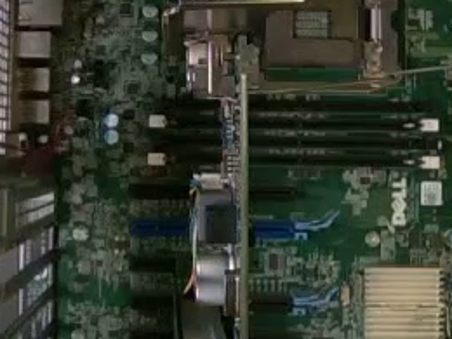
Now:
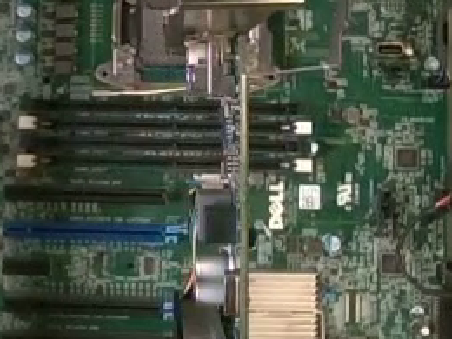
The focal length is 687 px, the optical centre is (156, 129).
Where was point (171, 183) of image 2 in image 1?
[295, 180]
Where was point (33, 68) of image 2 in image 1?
[157, 68]
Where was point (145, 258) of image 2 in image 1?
[269, 254]
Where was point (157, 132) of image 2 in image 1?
[280, 131]
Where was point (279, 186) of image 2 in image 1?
[401, 183]
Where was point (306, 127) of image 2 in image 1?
[433, 125]
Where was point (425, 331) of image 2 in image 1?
out of view
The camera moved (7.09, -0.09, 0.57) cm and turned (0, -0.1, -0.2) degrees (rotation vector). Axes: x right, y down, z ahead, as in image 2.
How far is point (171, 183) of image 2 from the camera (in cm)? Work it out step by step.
In image 1: (295, 180)
Lens distortion: small
Without the rotation = (295, 180) rotated by (0, 0.1, 0.2) degrees = (296, 181)
Parallax in x = 296 − 171 = 125 px
Pixels from centre = 296 − 156 = 140 px
Depth = (focal length × move right − pixels from centre × move ahead) / parallax = (687 × 7.09 − 140 × 0.57) / 125 = (4870.83 − 79.8) / 125 = 4791.03 / 125 = 38.3 cm
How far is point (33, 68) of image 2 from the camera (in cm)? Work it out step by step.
In image 1: (157, 68)
Lens distortion: small
Without the rotation = (157, 68) rotated by (0, 0.1, 0.2) degrees = (158, 68)
Parallax in x = 158 − 33 = 125 px
Pixels from centre = 158 − 156 = 2 px
Depth = (focal length × move right − pixels from centre × move ahead) / parallax = (687 × 7.09 − 2 × 0.57) / 125 = (4870.83 − 1.14) / 125 = 4869.69 / 125 = 39.0 cm
